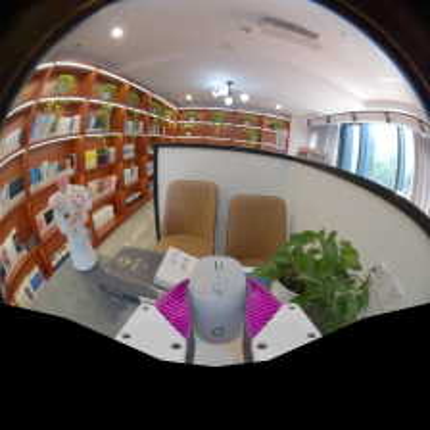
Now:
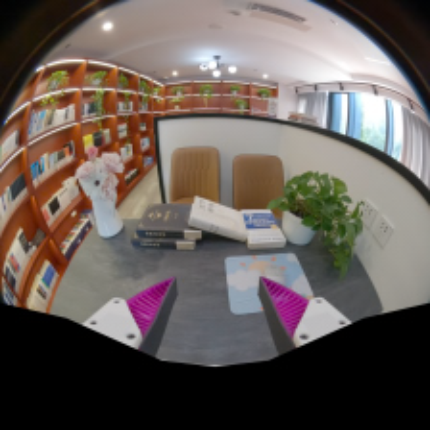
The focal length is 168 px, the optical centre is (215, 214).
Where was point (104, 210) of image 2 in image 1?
[77, 243]
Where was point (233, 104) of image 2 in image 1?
[244, 135]
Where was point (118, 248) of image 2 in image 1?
[86, 286]
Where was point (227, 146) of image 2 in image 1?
[228, 182]
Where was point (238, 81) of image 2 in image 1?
[252, 111]
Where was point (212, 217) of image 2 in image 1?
[181, 277]
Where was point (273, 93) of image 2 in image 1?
[286, 125]
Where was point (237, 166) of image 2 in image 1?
[233, 207]
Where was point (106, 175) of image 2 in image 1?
[74, 210]
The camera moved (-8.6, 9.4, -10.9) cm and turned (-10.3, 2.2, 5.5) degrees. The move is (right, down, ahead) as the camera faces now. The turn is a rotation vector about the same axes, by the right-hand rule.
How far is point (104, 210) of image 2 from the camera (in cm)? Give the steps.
Match in image 1: (77, 243)
Lens distortion: too large to triangulate
Estimated depth: about 55.4 cm
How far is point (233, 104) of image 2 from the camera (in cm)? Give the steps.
Match in image 1: (244, 135)
Lens distortion: too large to triangulate
Estimated depth: about 378.7 cm
